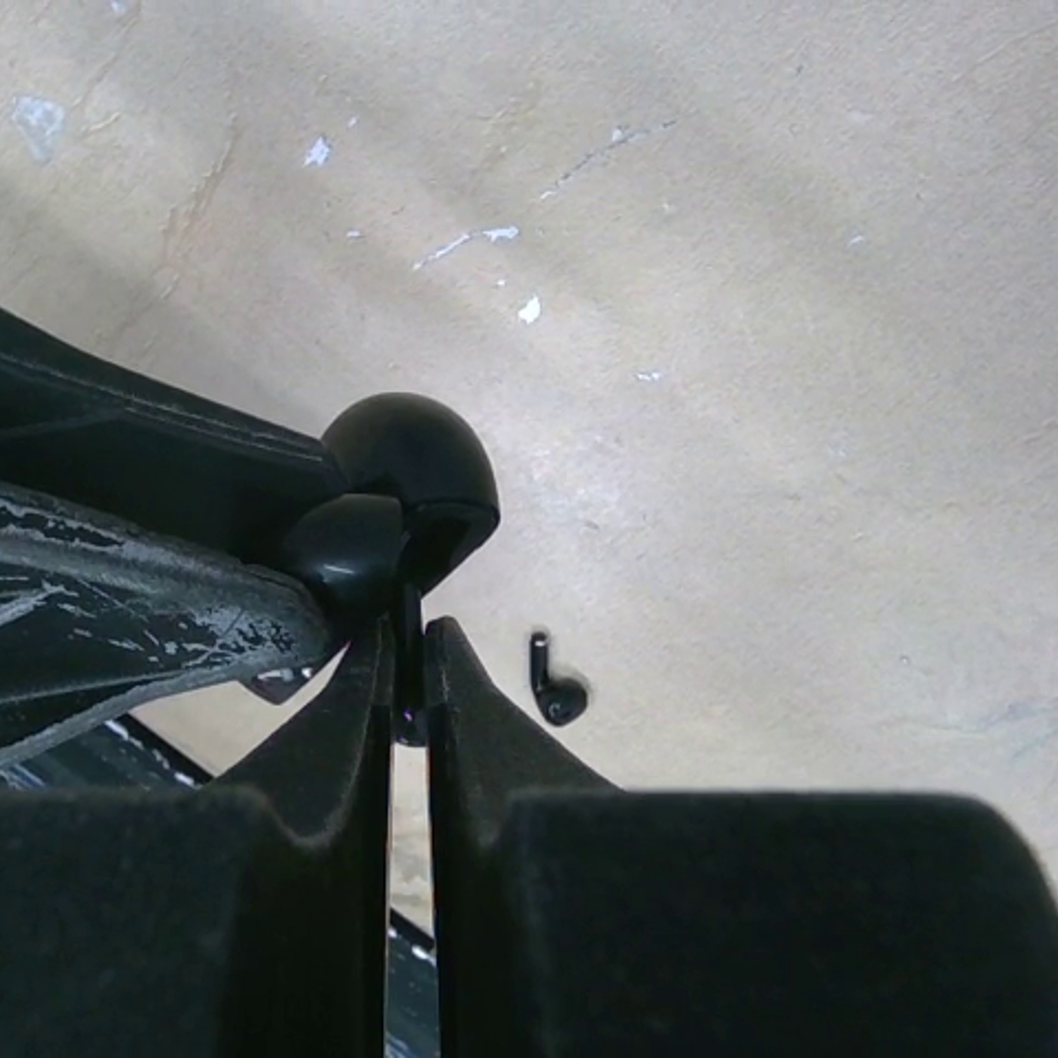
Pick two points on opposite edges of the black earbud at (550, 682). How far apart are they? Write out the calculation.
Physical size ≈ 2.8 cm
Opposite edges: (529, 652), (575, 717)
Size in the image = √((575 - 529)² + (717 - 652)²) = 80 px
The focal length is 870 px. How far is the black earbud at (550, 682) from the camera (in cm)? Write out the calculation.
Distance from the camera = focal length · physical size / size in the image = 870 · 2.8 / 80 = 30.4 cm
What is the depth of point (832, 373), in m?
0.225
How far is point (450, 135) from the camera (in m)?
0.221
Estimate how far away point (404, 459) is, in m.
0.135
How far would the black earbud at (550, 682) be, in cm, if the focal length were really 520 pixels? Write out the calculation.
Distance from the camera = focal length · physical size / size in the image = 520 · 2.8 / 80 = 18.2 cm
